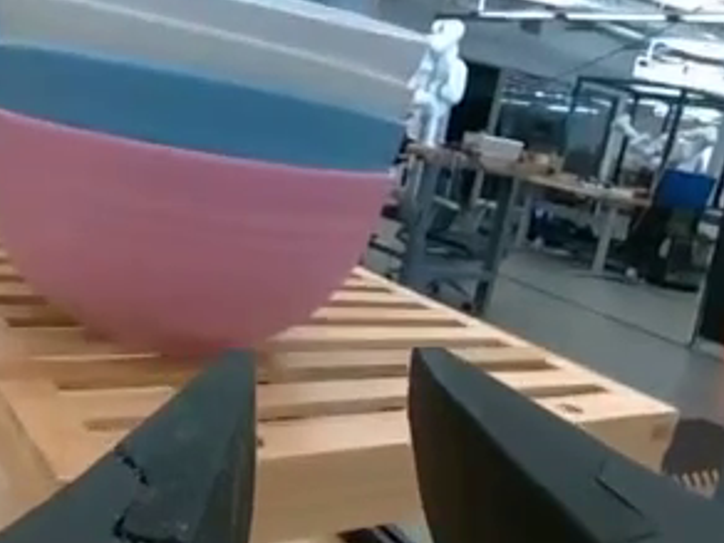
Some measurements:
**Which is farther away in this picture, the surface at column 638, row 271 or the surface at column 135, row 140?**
That would be the surface at column 638, row 271.

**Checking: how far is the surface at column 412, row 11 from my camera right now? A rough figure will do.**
That's 5.8 m.

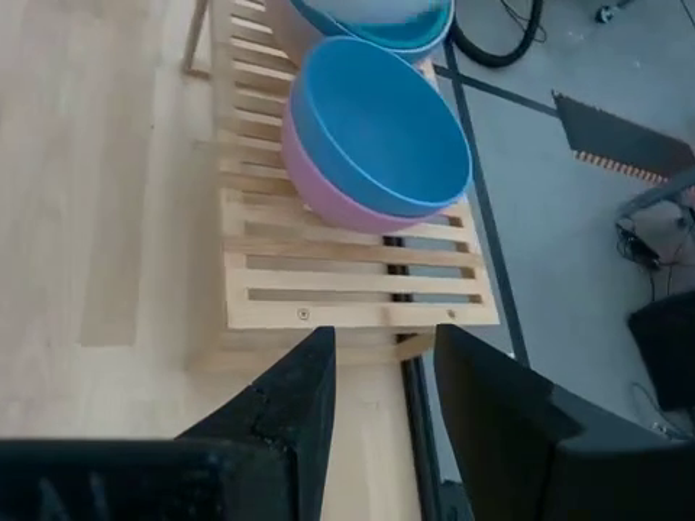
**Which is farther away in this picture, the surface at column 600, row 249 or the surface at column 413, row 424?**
That would be the surface at column 600, row 249.

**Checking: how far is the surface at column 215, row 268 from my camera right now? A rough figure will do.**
That's 0.5 m.

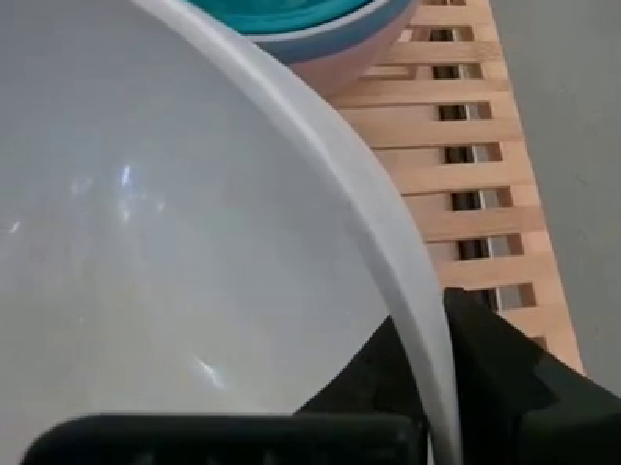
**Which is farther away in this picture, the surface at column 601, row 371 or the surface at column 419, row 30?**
That would be the surface at column 601, row 371.

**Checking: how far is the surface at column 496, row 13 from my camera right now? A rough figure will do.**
That's 1.6 m.

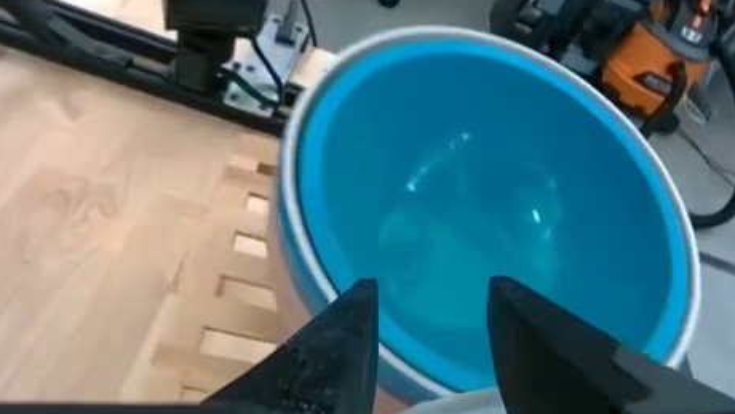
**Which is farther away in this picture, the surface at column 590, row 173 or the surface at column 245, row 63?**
That would be the surface at column 245, row 63.

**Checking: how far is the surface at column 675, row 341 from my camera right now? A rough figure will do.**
That's 0.2 m.

